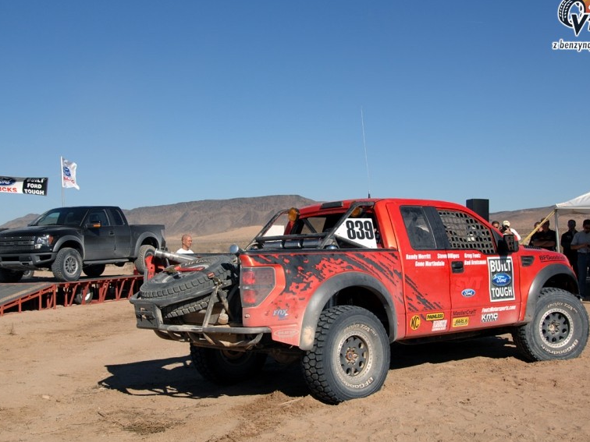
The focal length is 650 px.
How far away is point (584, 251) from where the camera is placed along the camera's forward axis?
14459mm

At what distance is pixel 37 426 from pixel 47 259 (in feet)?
30.9

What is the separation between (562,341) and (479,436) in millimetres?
3530

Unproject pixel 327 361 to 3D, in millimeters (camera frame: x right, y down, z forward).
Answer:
(290, 1261, 5832)

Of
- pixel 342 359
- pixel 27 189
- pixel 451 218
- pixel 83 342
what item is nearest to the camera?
pixel 342 359

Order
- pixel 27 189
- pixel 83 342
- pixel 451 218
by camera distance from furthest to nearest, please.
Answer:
pixel 27 189
pixel 83 342
pixel 451 218

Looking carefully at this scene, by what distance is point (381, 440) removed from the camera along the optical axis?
4.99 meters

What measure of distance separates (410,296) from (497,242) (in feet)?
5.13

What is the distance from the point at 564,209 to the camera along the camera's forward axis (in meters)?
15.2

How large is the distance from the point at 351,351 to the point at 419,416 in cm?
89

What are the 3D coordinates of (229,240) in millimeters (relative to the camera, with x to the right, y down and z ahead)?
(-7484, 2216, 73378)

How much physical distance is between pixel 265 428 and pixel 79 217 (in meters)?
11.6

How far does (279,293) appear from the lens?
5.68 metres

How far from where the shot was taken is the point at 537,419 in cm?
542

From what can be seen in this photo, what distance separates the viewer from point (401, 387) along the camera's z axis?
262 inches

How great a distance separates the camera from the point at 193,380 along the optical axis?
768 centimetres

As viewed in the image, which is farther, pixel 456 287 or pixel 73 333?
pixel 73 333

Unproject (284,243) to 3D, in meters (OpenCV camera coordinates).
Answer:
(-0.12, 0.25, 7.13)

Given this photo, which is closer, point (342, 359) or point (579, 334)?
point (342, 359)

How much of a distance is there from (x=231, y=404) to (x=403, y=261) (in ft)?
7.36

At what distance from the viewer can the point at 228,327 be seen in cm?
580

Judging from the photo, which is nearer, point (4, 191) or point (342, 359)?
point (342, 359)

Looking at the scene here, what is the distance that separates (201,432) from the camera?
5446mm
